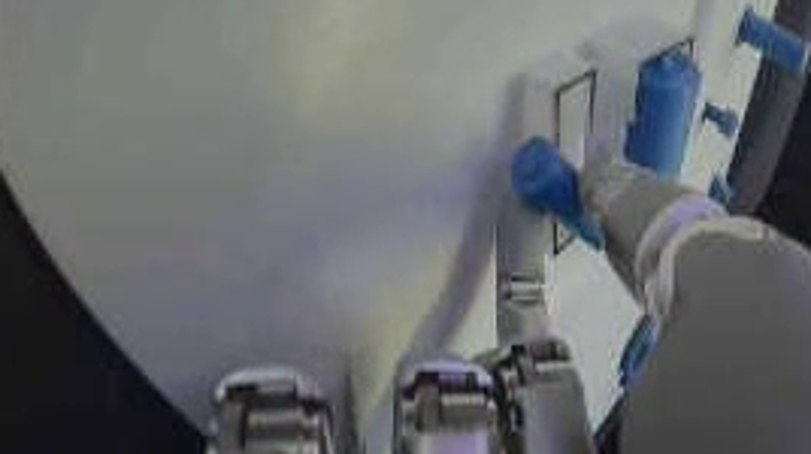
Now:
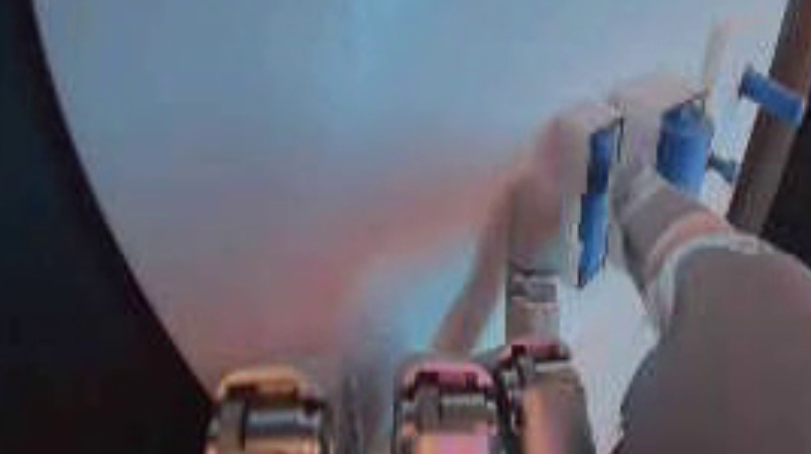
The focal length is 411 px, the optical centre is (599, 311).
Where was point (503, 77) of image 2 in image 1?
[451, 33]
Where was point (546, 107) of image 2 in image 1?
[505, 62]
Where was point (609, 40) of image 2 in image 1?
out of view
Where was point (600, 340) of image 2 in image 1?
[588, 302]
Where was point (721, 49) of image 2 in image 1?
out of view
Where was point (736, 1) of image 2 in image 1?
out of view
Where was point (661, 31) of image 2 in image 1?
out of view
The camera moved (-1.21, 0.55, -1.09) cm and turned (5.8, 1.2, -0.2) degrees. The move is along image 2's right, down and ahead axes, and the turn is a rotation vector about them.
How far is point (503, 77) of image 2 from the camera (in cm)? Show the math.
Match in image 1: (451, 33)
Lens distortion: too large to triangulate
Depth by eye ≈ 10.4 cm
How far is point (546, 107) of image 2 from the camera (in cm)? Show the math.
Match in image 1: (505, 62)
Lens distortion: too large to triangulate
Depth by eye ≈ 12.3 cm
